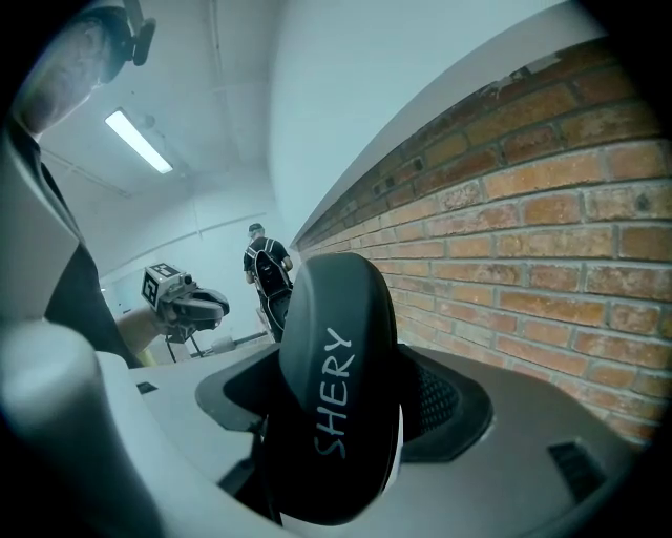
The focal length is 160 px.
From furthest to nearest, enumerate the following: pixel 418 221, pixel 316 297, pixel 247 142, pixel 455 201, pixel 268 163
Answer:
pixel 268 163
pixel 247 142
pixel 418 221
pixel 455 201
pixel 316 297

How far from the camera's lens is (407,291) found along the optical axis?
0.55 metres

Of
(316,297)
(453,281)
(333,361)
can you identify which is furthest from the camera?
(453,281)

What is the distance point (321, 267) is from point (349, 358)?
6.1 cm

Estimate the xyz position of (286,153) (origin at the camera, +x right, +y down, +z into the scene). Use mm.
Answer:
(-384, -886, 1018)

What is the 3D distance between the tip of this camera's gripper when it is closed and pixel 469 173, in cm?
41.2

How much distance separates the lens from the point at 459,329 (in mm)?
373

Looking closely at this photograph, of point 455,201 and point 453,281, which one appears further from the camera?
point 453,281

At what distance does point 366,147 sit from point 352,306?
39.2 centimetres

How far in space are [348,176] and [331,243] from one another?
0.66 meters

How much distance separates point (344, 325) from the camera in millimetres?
87

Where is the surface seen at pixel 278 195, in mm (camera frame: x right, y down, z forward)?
(-802, -1031, 2010)

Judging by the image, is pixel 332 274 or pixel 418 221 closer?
pixel 332 274

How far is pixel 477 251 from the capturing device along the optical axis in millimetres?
289

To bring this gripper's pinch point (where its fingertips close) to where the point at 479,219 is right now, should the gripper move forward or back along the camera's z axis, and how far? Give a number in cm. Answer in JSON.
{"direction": "forward", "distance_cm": 15.7}

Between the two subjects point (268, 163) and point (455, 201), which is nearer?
point (455, 201)

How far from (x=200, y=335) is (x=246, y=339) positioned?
86.7 cm

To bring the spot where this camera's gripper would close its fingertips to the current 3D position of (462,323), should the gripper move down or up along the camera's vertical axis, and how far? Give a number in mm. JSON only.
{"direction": "down", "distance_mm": 94}

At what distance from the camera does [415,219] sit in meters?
0.43

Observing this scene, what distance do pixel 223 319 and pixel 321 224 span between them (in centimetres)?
246.0

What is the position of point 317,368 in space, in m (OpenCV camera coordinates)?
(-0.010, 0.053, 0.077)

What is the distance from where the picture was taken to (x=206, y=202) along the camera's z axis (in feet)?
7.16

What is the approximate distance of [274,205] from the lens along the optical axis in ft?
8.46

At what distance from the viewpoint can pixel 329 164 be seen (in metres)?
0.50

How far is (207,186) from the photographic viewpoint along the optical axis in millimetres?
2162

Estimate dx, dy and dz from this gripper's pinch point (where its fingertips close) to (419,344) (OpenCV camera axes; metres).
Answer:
(0.331, 0.236, 0.438)

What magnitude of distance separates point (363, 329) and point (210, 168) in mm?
3481
